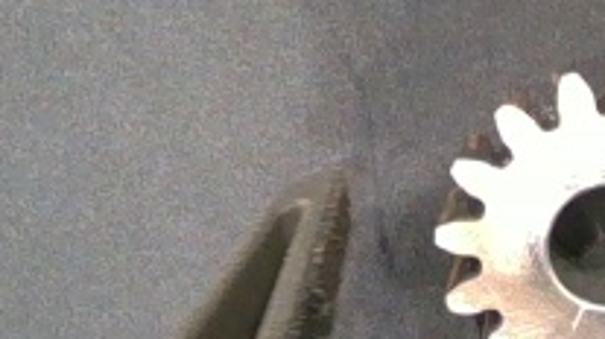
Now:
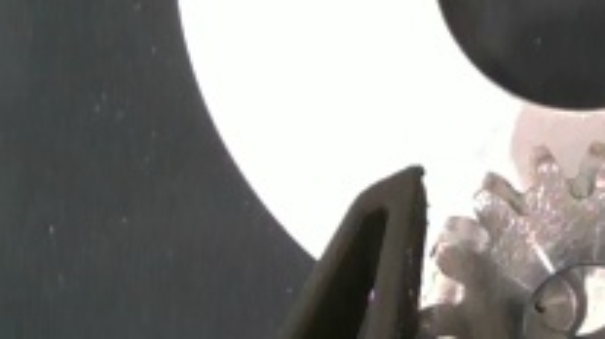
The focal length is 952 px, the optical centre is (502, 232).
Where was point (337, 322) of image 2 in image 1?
on the gripper
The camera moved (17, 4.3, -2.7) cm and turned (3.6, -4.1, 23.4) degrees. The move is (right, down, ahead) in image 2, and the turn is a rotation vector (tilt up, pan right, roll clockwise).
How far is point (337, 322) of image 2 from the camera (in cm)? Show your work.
In image 1: it moves with the camera, so can't triangulate
Estimated depth ≈ 9.7 cm
